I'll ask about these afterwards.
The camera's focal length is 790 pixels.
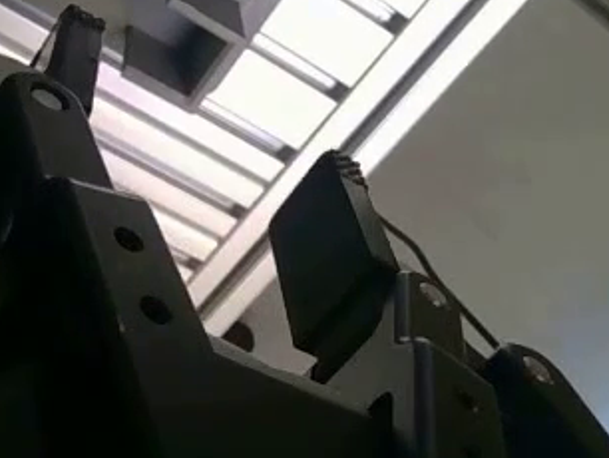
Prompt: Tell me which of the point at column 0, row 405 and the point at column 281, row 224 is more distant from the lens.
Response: The point at column 281, row 224.

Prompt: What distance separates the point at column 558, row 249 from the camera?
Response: I'd estimate 62.4 inches.

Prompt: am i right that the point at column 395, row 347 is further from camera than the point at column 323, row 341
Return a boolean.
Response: false

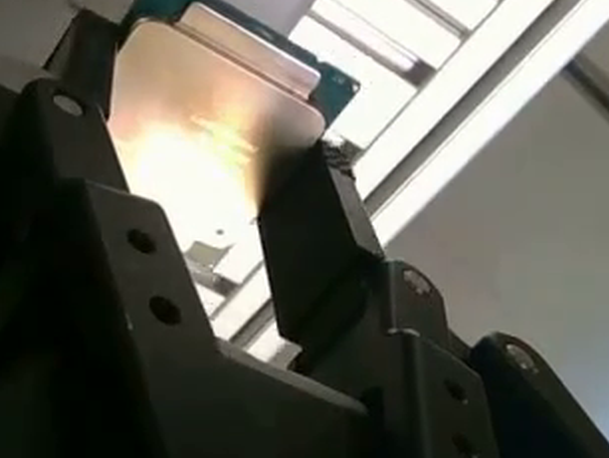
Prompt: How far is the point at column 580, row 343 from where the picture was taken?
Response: I'd say 29.6 inches.

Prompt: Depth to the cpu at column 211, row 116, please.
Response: 5.4 inches or so.

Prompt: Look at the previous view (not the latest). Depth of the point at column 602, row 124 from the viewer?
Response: I'd say 55.6 inches.

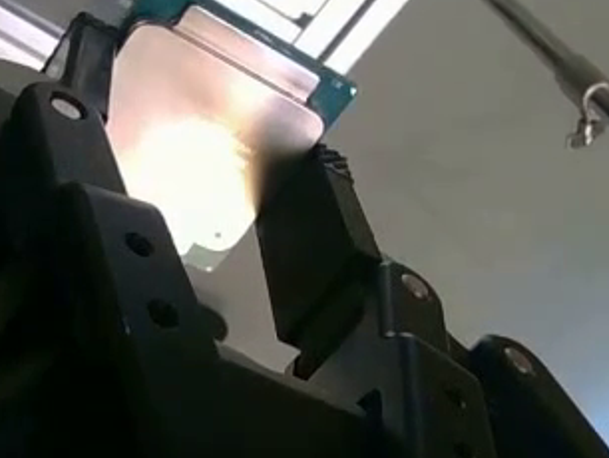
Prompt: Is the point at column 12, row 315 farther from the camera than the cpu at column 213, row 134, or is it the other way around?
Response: The cpu at column 213, row 134, it's more distant.

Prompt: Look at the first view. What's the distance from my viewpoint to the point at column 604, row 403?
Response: The point at column 604, row 403 sits about 74.7 inches away.

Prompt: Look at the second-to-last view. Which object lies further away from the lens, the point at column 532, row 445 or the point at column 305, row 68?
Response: The point at column 305, row 68 is more distant.

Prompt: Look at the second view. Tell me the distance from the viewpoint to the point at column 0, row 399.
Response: That's 2.8 inches.

